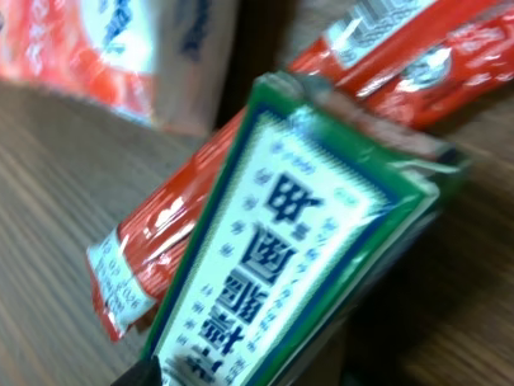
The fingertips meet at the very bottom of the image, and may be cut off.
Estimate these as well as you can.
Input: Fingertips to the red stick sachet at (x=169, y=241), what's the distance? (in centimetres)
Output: Looks like 4.3 centimetres.
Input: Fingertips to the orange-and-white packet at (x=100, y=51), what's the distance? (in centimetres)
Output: Looks like 8.2 centimetres.
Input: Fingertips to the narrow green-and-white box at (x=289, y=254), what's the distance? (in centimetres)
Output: Looks like 4.0 centimetres.
